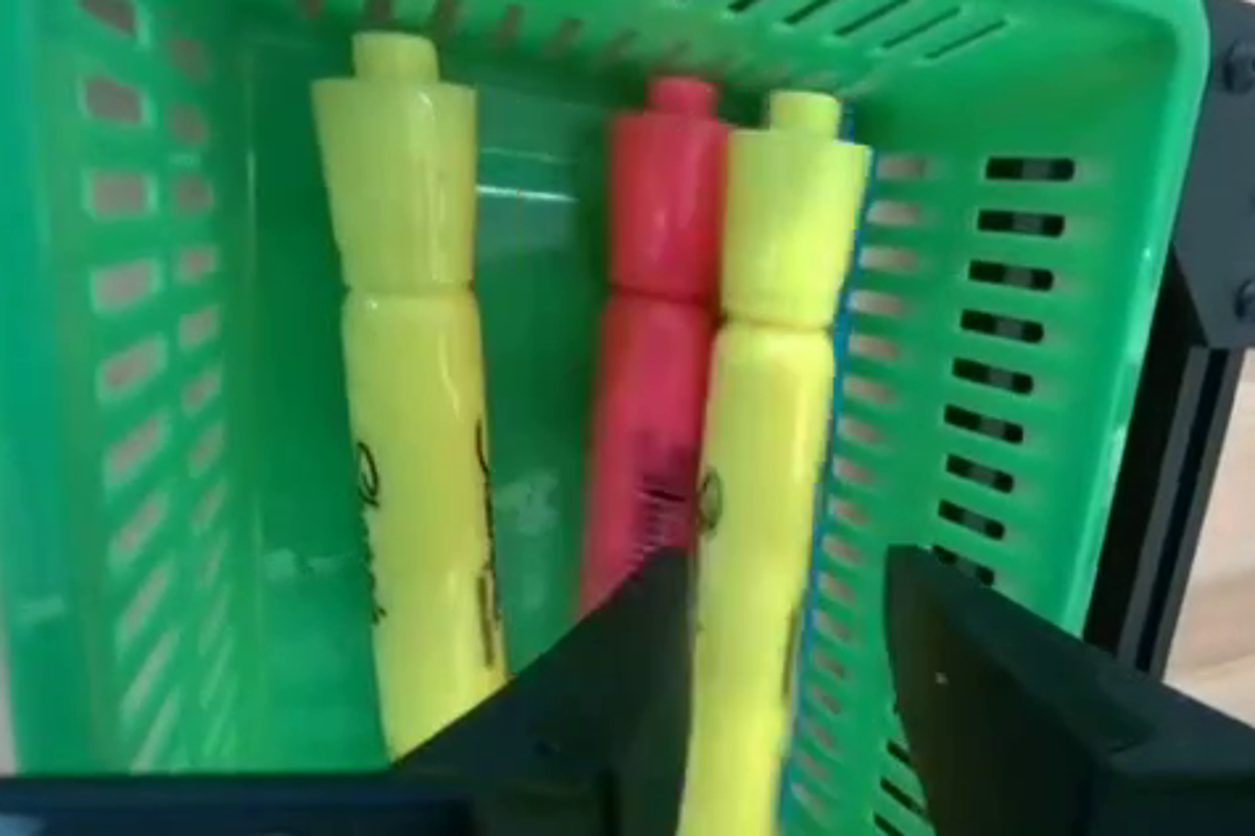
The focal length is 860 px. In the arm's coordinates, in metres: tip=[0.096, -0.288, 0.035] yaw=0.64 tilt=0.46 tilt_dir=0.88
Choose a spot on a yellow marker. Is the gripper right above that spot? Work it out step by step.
Yellow marker: pixel (768, 373)
Going straight down, the gripper lands at: (760, 558)
Gap right in the image ≈ 0.002 m
Gap up in the image ≈ 0.026 m
Image right, in the arm's axes = (cos(yaw), sin(yaw)) = (cos(0.64), sin(0.64)) = (0.802, 0.597)
Image up, in the arm's axes = (-sin(yaw), cos(yaw)) = (-0.597, 0.802)
Move = gap right × image right + gap up × image up = 0.002 × (0.802, 0.597) + 0.026 × (-0.597, 0.802) = (-0.014, 0.022) m
Target = tip + move = (0.096, -0.288) + (-0.014, 0.022) = (0.082, -0.266) m
Distance to move = √((-0.014)² + 0.022²) = 0.026 m
Lined up (within 0.02 m)? 0.026 ≥ 0.02, so no
